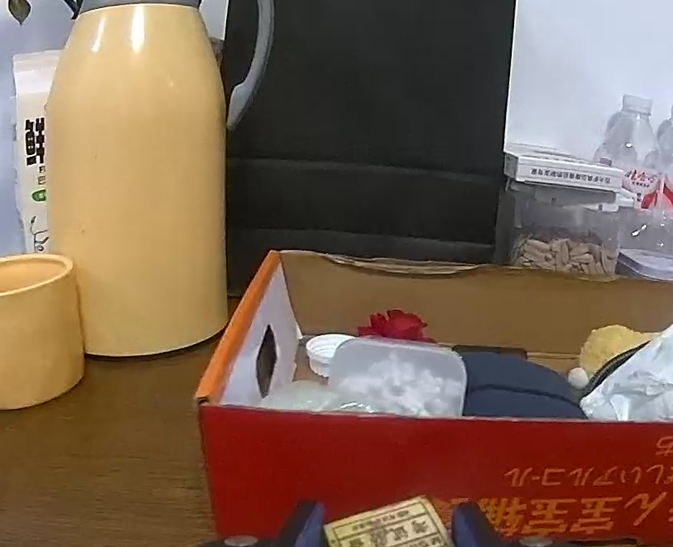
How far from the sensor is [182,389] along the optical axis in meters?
0.37

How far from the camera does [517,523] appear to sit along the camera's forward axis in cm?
22.4

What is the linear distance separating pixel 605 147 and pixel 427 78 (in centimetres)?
23.7

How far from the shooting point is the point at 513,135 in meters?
0.62

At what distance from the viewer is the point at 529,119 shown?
61.8 centimetres

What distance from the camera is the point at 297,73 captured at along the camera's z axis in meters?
0.52

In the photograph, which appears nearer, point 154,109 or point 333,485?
point 333,485

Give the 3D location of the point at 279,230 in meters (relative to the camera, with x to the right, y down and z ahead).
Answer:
(-0.052, -0.039, 0.547)

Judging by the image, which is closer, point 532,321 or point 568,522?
point 568,522

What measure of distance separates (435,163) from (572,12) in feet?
0.85

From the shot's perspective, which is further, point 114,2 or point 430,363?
point 114,2

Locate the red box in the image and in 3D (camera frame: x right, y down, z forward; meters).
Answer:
[558, 467], at (0.086, 0.073, 0.214)

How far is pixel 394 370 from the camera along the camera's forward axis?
0.926ft

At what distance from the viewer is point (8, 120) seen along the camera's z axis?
0.64 meters

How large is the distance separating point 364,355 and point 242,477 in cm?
9.2

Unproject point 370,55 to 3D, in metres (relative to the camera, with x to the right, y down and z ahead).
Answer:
(0.026, -0.192, 0.508)

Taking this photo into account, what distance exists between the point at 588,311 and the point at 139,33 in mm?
381

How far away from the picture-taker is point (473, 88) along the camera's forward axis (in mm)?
500
